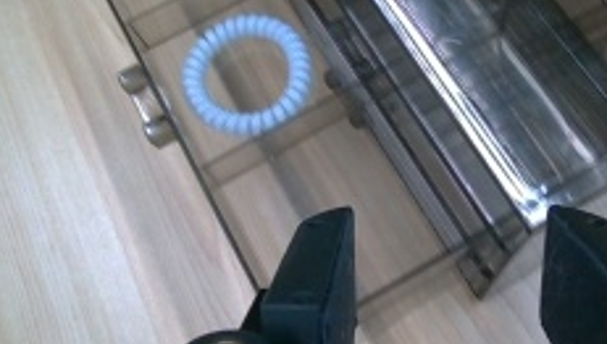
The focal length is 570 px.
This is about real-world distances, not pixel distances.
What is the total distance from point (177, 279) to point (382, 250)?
9.9cm

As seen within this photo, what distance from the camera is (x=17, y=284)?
0.295m

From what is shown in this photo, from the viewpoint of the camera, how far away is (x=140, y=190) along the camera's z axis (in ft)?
1.007

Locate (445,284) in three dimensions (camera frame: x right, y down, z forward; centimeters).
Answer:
(6.8, 5.4, 26.4)

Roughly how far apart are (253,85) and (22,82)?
0.126m

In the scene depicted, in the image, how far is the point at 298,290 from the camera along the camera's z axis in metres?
0.076

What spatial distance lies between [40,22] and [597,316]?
0.356m

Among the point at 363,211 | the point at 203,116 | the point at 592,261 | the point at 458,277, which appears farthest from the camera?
the point at 363,211

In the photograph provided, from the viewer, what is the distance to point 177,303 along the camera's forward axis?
0.919ft

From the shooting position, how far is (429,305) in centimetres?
26.1

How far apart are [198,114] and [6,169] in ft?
0.472

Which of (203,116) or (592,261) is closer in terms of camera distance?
(592,261)

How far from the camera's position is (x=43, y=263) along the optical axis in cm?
29.8

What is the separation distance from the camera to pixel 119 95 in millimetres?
331

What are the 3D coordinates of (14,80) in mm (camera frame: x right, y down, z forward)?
(-154, -49, 344)

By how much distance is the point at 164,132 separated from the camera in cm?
21.7

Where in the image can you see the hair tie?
(245, 74)

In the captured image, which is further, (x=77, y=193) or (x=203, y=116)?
(x=77, y=193)
